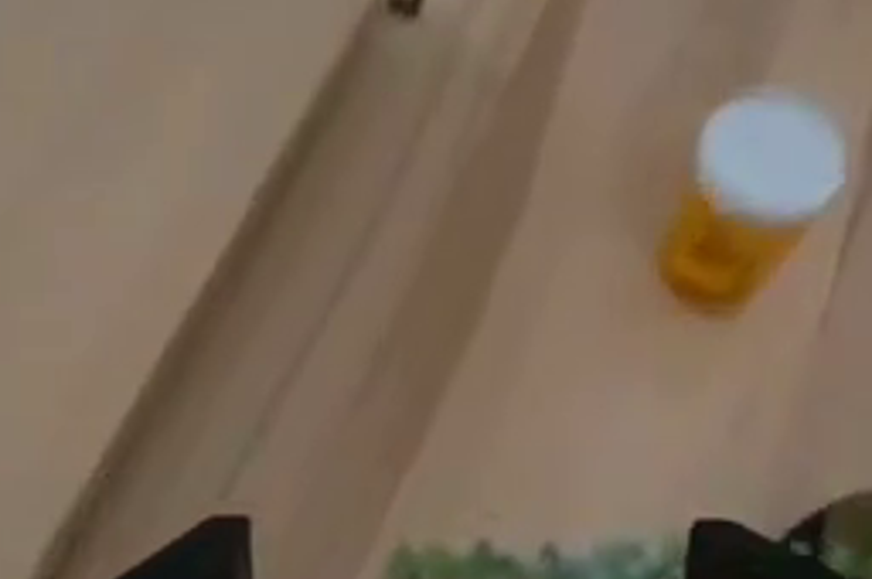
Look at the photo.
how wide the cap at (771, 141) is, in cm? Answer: 4.5 cm.
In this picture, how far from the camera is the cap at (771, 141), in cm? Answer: 34.1 cm.
